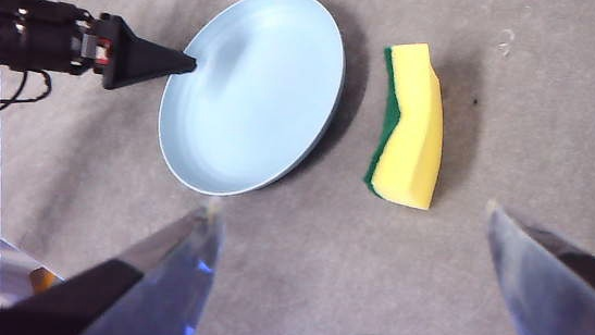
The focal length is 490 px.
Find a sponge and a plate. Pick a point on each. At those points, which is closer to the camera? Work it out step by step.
Sponge: pixel (405, 166), depth ≈ 30.2 cm
Plate: pixel (243, 118), depth ≈ 45.5 cm
Comparison: 30.2 < 45.5
Answer: sponge
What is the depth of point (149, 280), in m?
0.083
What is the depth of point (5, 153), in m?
0.618
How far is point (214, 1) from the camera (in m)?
0.549
